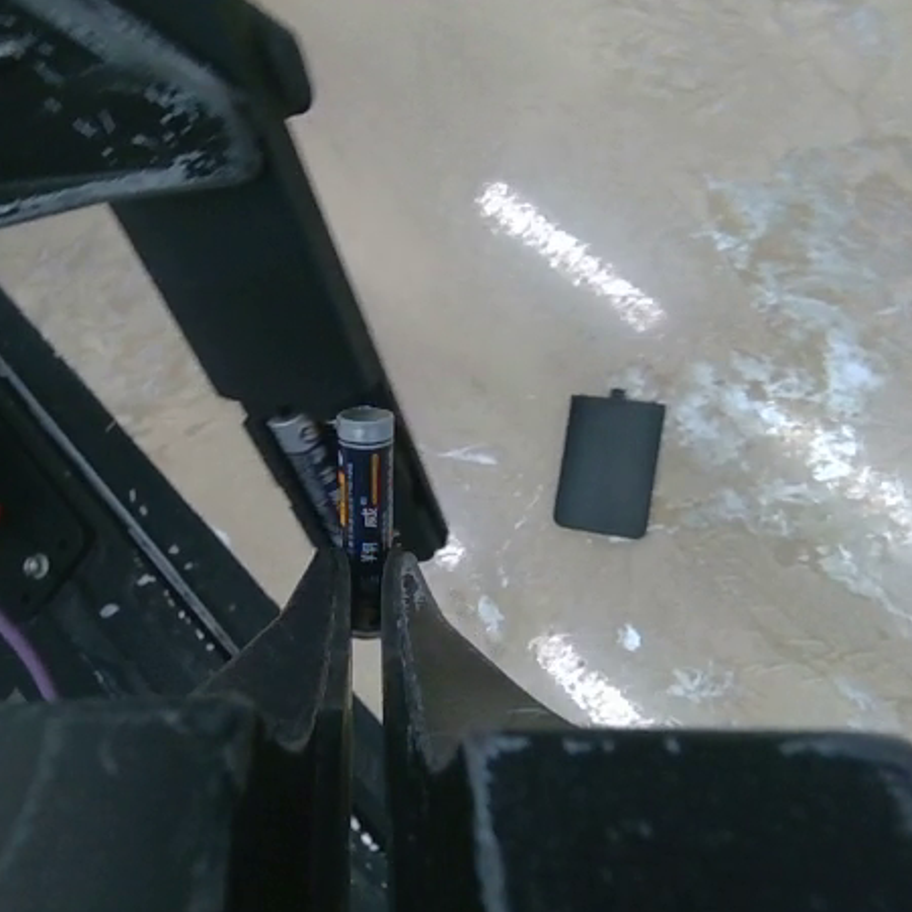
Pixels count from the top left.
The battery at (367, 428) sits 13.2 centimeters from the camera.
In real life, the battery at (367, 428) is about 3.8 centimeters long.
